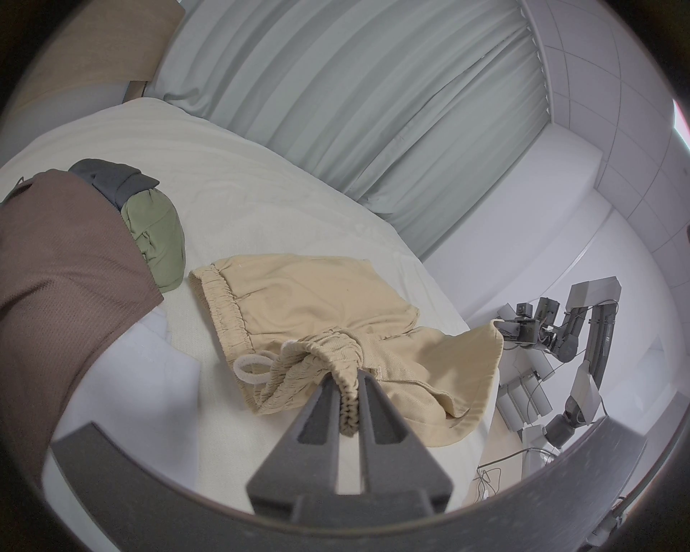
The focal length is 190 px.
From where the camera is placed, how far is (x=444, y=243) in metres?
2.058

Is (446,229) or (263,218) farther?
(446,229)

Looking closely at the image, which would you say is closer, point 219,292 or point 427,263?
point 219,292

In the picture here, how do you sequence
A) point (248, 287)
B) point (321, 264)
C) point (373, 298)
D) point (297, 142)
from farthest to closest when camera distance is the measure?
1. point (297, 142)
2. point (373, 298)
3. point (321, 264)
4. point (248, 287)

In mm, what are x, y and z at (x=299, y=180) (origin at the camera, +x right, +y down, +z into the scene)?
(-205, -429, 764)

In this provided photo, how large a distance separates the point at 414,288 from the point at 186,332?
2.404ft

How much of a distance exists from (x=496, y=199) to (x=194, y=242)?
8.448 ft

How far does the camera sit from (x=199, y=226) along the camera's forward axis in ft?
0.766

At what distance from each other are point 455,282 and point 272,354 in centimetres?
232.1

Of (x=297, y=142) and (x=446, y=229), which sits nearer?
(x=297, y=142)

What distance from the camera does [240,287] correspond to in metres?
0.190

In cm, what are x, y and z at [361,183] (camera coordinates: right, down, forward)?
(11.8, -66.5, 123.9)

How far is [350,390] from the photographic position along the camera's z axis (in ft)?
0.233

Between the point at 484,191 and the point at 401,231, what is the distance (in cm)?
110.8

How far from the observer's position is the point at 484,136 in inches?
44.84

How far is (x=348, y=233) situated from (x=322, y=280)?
0.410 meters

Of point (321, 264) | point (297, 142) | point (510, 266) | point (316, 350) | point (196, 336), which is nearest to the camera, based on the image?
point (316, 350)

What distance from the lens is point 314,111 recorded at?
79.7cm

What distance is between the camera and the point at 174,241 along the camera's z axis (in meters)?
0.168

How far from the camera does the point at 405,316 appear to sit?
1.396 feet

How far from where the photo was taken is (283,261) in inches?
10.34

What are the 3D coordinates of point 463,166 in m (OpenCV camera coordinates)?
(1.071, -0.997, 1.359)

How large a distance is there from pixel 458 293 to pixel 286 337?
2.323 metres
